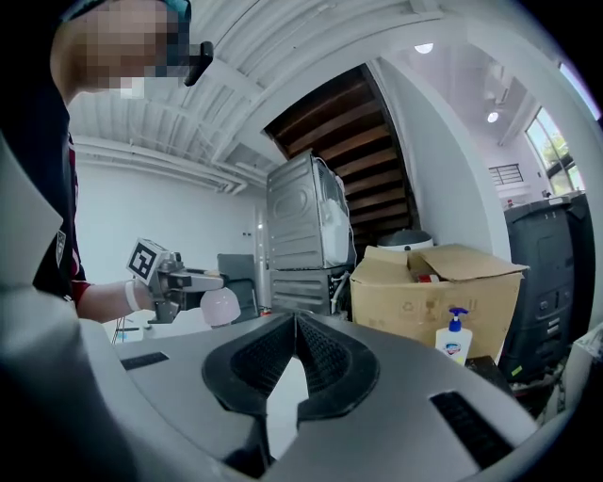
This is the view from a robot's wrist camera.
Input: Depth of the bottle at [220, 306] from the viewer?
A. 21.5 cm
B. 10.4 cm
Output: A.
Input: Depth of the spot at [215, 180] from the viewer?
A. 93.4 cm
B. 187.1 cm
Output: B.
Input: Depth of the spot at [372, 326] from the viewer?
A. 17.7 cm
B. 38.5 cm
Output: B.
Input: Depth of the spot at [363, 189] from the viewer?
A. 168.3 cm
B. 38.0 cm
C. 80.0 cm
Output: A.
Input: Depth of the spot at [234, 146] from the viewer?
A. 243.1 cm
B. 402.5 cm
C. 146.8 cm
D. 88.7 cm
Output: C.
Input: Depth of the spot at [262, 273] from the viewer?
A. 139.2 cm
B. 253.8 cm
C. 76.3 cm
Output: B.
